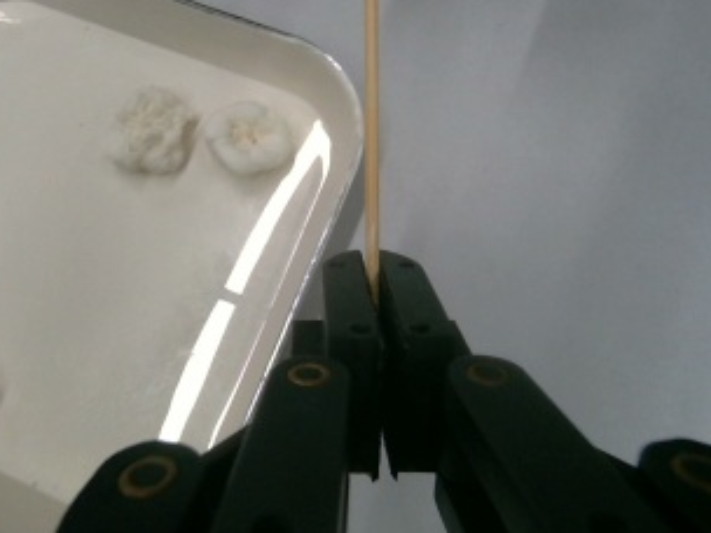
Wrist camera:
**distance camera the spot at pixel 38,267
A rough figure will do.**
About 14cm.

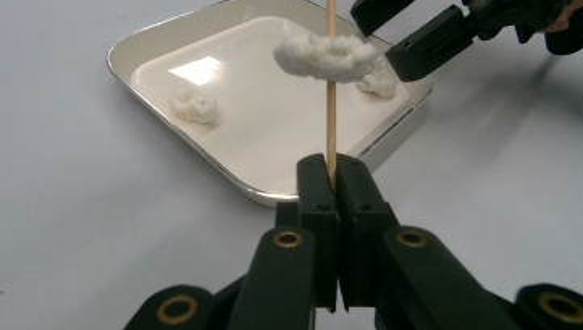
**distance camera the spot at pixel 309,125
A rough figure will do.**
About 19cm.

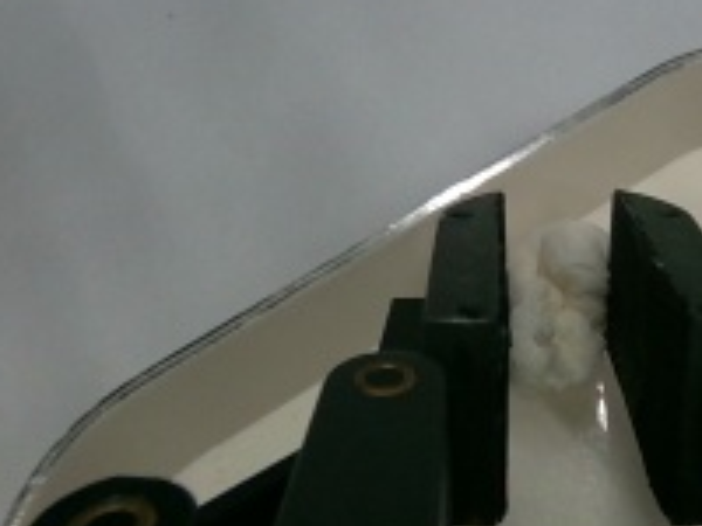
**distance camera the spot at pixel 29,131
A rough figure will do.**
About 16cm.

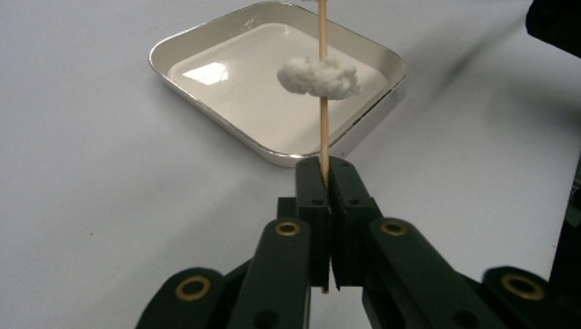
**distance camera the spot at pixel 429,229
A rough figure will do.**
About 16cm.

